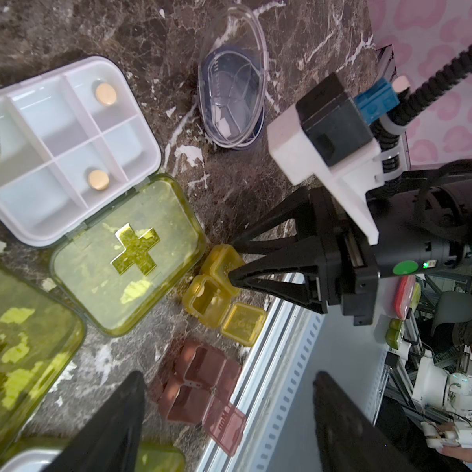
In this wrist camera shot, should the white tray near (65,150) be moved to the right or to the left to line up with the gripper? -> right
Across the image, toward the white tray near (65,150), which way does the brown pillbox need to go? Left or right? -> left
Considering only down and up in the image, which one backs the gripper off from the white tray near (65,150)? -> down
